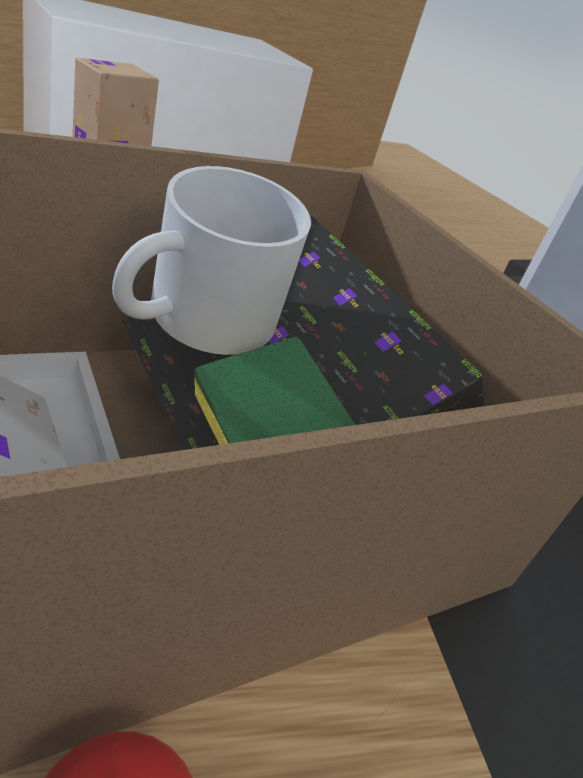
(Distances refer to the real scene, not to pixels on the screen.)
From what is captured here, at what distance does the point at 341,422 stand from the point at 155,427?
0.582 ft

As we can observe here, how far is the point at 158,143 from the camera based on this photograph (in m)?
1.807

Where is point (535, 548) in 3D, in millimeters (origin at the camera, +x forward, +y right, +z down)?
(380, 155, 102)

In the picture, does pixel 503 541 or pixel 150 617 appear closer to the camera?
pixel 150 617

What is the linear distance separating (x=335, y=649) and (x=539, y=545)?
148mm

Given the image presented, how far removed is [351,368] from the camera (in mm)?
349

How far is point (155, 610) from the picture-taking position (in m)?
0.223

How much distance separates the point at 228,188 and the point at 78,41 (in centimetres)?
150.5

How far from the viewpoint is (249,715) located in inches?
11.62

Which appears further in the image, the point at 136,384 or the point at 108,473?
the point at 136,384

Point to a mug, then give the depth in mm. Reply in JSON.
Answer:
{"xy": [213, 268], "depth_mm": 312}

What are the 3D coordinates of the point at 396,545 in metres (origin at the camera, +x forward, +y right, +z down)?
(0.283, 0.050, 0.074)

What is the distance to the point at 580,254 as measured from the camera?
68.1cm

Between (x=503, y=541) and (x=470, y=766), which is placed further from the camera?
(x=503, y=541)

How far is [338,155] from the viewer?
4579mm

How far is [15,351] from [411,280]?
30.8cm

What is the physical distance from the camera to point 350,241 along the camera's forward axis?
51.8cm

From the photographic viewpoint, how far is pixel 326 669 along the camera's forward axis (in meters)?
0.325
